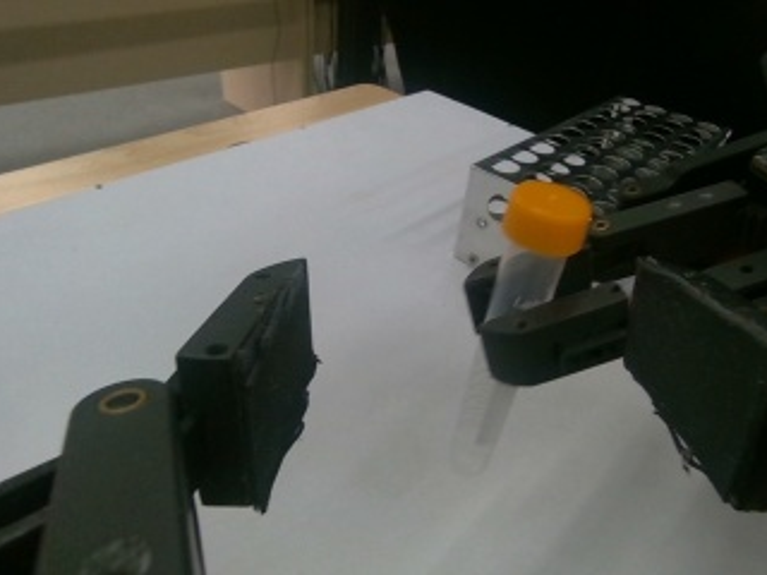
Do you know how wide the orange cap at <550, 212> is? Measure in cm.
1.9cm
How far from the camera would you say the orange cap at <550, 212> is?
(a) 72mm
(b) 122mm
b
